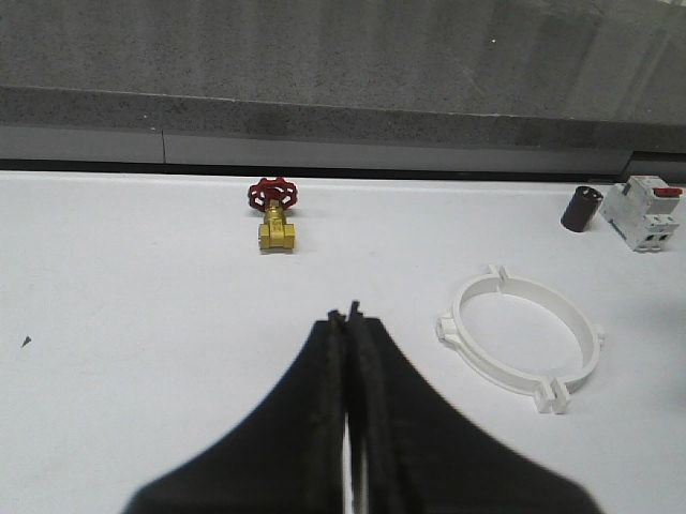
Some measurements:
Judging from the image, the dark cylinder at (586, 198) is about 52 mm long.
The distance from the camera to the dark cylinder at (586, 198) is 587 mm.
